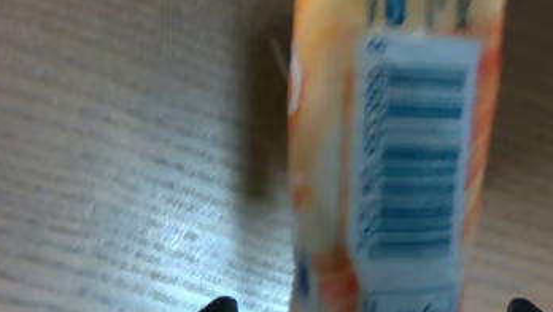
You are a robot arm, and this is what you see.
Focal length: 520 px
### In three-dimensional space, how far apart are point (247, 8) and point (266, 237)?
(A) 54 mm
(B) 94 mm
A

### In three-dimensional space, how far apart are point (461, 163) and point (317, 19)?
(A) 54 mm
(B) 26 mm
B

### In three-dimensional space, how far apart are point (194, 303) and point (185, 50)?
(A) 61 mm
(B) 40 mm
A

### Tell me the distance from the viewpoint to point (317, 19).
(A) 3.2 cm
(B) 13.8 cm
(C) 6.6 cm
C

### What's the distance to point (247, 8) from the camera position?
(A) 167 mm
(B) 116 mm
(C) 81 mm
B

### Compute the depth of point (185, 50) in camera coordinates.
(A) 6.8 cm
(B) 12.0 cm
B

